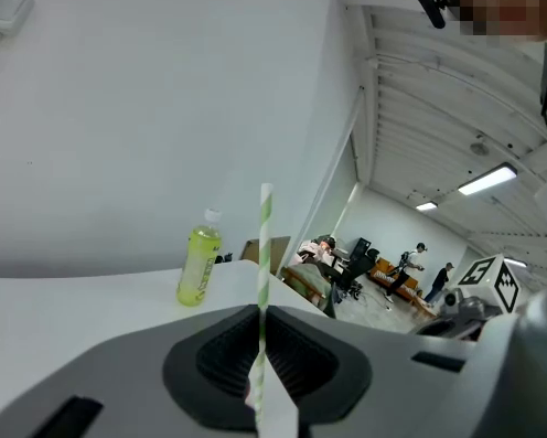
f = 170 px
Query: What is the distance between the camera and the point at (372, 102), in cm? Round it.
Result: Approx. 154 cm
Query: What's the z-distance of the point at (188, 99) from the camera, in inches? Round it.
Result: Approx. 15 in
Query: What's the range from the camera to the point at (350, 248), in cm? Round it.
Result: Approx. 475 cm
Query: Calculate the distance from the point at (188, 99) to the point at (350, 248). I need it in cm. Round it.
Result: Approx. 521 cm
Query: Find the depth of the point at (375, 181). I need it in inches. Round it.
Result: Approx. 178 in
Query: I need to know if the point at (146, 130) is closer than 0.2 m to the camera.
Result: Nope
